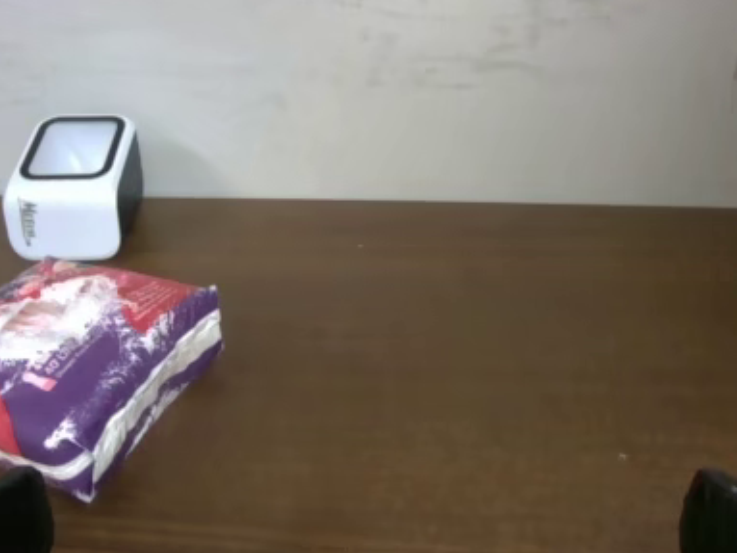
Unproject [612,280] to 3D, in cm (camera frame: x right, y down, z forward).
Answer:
(19.3, 0.3, 49.5)

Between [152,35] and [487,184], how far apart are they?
1.111 ft

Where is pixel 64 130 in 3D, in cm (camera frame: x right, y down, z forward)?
(-26.6, -12.8, 53.9)

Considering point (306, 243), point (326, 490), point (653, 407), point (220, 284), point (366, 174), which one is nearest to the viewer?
point (326, 490)

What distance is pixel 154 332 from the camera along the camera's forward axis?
315 millimetres

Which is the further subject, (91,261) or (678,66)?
(678,66)

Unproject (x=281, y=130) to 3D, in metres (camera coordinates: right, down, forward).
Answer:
(-0.082, -0.139, 0.591)

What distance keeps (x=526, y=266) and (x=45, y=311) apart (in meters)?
0.35

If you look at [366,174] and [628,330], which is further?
[366,174]

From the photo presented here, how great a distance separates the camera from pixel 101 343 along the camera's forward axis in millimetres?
308

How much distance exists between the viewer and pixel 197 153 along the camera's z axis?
0.60m

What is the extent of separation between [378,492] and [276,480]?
0.170 ft

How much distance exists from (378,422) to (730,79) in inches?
17.91

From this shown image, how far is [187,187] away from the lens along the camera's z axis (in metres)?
0.62

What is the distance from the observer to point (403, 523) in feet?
0.96

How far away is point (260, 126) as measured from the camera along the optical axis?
0.59 metres

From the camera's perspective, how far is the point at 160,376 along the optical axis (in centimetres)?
31.5

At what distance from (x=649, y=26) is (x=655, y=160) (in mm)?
127

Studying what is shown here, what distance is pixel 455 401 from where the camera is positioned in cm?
36.9

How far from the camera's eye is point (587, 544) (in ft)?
0.94

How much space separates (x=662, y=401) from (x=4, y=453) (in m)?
0.35

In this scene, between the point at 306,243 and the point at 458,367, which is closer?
the point at 458,367

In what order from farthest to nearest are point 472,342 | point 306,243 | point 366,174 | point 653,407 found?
point 366,174 → point 306,243 → point 472,342 → point 653,407
